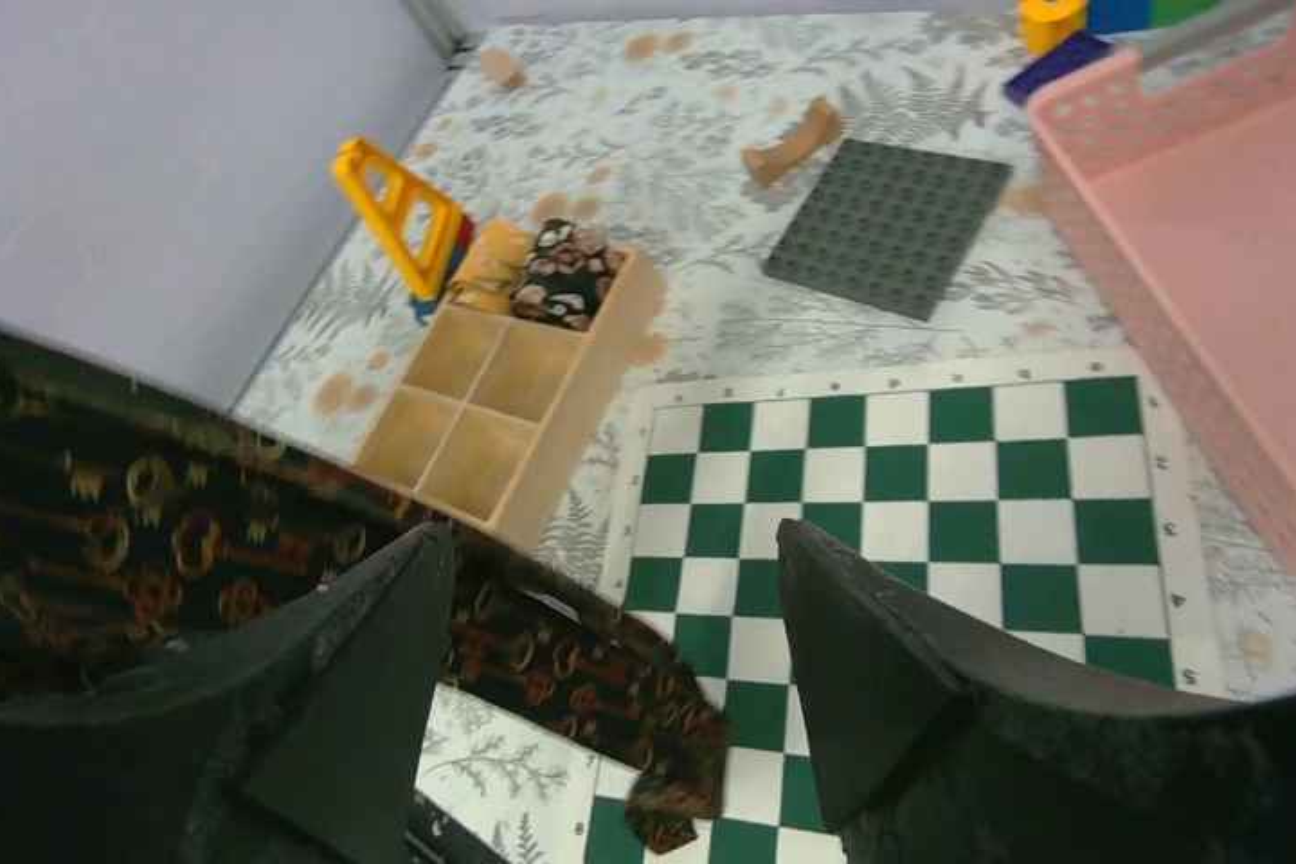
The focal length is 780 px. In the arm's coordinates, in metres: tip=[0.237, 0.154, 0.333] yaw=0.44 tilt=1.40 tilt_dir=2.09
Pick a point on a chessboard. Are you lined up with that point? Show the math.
Chessboard: pixel (989, 468)
Going straight down, the gripper lands at: (881, 751)
Gap right in the picture ≈ 0.084 m
Gap up in the picture ≈ 0.147 m
Picture right, in the arm's axes = (cos(yaw), sin(yaw)) = (cos(0.44), sin(0.44)) = (0.905, 0.426)
Picture up, in the arm's axes = (-sin(yaw), cos(yaw)) = (-0.426, 0.905)
Move = gap right × picture right + gap up × picture up = 0.084 × (0.905, 0.426) + 0.147 × (-0.426, 0.905) = (0.013, 0.169) m
New position = tip + move = (0.237, 0.154) + (0.013, 0.169) = (0.250, 0.323) m
Distance to move = √(0.013² + 0.169²) = 0.169 m
Lined up (within 0.02 m)? 0.169 ≥ 0.02, so no
